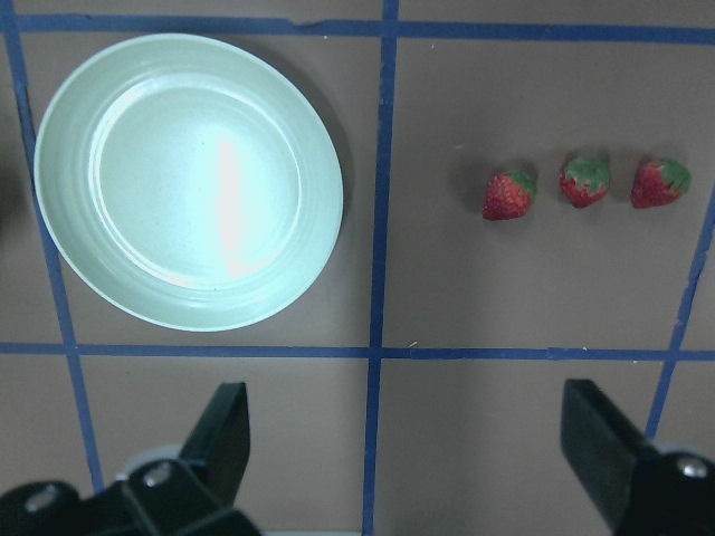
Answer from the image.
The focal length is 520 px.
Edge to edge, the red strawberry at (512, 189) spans 3.2 cm.
